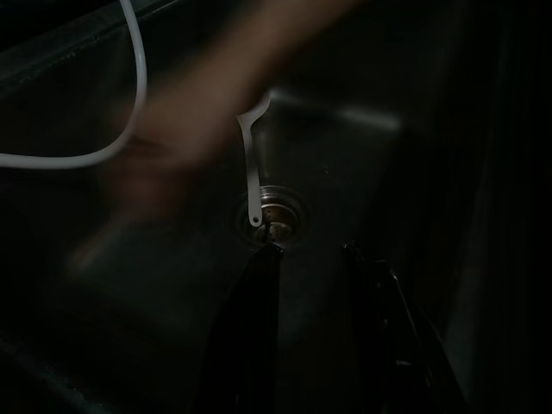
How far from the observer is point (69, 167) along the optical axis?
0.317 metres

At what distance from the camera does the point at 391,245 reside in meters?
0.393

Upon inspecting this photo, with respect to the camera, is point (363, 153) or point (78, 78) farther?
point (363, 153)

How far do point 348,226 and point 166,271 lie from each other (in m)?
0.216

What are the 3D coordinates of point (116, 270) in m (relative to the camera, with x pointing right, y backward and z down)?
(-0.177, -0.378, 0.071)

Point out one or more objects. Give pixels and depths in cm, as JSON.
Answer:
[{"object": "spoon", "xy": [252, 172], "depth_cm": 47.5}, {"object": "drain", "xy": [274, 216], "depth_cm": 43.9}]

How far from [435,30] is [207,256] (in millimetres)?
376

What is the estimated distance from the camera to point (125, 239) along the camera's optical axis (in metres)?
0.400

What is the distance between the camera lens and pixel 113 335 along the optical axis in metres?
0.332

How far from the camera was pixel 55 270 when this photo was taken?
1.162 ft

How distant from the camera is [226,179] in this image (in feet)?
1.534

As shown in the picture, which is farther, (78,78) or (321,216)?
(321,216)

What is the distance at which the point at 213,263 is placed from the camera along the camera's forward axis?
0.388 meters

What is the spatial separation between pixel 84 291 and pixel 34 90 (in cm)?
19.6

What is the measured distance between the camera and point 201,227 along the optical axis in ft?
1.375

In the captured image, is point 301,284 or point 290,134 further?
point 290,134

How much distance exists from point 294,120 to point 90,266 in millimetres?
343

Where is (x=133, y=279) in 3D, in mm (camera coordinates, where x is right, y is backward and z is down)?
(-157, -374, 81)
